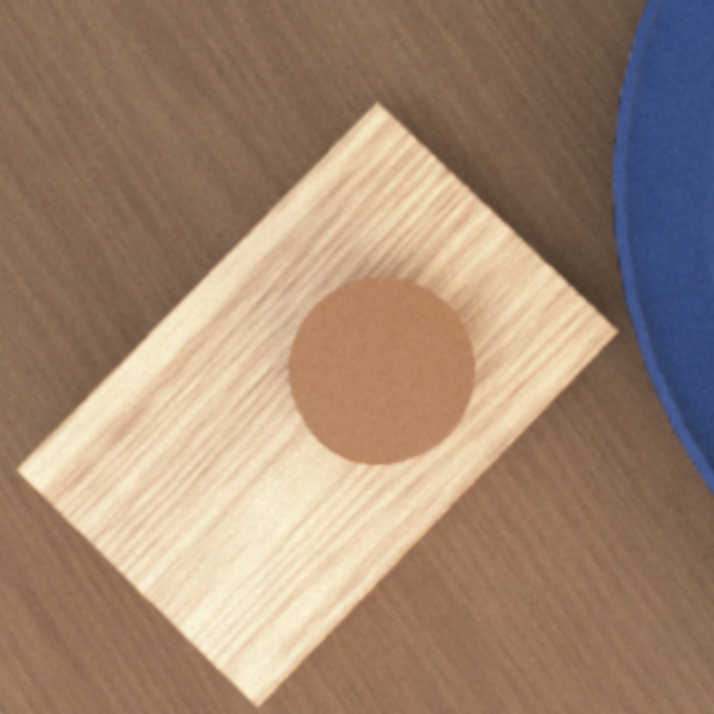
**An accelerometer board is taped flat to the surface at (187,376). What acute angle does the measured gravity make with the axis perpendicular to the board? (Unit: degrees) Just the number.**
0

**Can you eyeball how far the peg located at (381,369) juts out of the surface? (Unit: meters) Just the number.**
0.031

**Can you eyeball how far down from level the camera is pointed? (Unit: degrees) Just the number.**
85

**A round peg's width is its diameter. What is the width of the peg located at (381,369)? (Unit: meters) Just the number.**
0.034

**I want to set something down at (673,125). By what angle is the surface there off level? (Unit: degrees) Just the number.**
24

